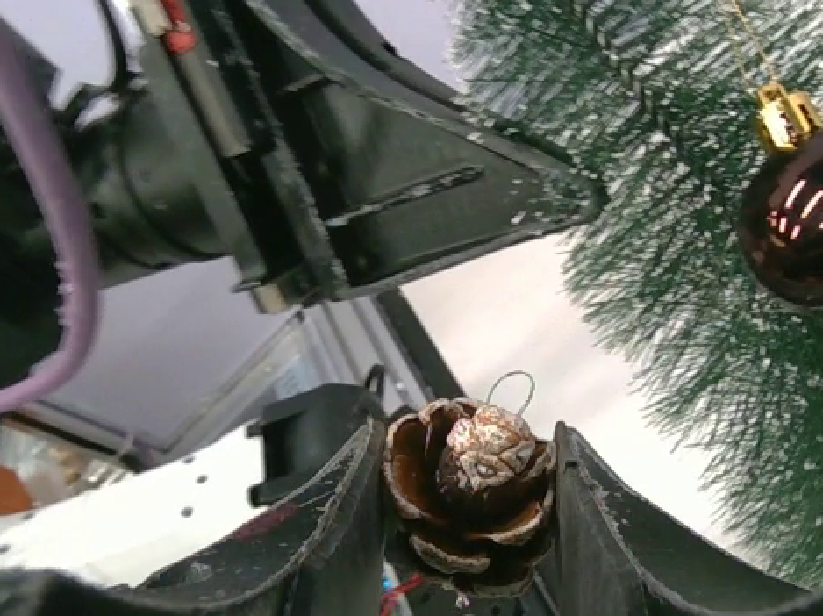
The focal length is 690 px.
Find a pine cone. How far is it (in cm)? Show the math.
Pixel: (467, 467)
Edge pixels: (468, 401), (468, 594)
Span in pixels = 594 - 401 = 193 px
Physical span ≈ 3.6 cm
Depth = focal length × physical span / span in pixels = 690 × 3.6 / 193 = 12.9 cm
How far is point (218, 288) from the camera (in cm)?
66.0
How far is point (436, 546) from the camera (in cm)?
12.3
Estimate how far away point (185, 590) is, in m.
0.067
